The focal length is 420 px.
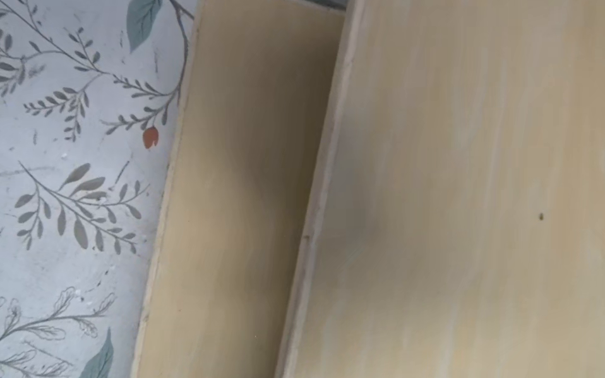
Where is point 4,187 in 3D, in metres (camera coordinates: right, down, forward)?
(-0.146, -0.001, 0.202)

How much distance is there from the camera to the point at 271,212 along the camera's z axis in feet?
0.63

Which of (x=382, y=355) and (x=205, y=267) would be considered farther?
(x=205, y=267)

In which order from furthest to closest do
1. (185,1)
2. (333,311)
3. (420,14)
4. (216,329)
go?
1. (185,1)
2. (216,329)
3. (420,14)
4. (333,311)

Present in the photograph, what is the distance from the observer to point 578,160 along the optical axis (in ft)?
0.57

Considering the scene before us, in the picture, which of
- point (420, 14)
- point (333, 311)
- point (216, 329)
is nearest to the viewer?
point (333, 311)

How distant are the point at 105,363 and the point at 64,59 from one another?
0.14 m

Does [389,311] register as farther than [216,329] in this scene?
No

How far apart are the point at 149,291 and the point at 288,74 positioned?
10.9 centimetres

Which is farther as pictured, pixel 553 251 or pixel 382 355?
pixel 553 251

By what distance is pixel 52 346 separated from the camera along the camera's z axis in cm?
20.4

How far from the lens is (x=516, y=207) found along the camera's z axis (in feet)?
0.53

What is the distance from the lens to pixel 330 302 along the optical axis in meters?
0.13

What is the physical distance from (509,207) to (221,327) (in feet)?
0.40

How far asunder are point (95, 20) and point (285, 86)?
4.15 inches

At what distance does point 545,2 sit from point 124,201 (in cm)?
20.7

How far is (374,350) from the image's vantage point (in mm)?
135

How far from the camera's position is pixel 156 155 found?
0.712 ft

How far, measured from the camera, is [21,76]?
205 millimetres

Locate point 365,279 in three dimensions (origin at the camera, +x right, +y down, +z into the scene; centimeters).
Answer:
(2.0, 2.7, 13.7)

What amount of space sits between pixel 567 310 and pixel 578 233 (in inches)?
1.09

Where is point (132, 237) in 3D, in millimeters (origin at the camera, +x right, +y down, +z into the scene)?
(-86, 23, 213)

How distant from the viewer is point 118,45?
21.5 centimetres
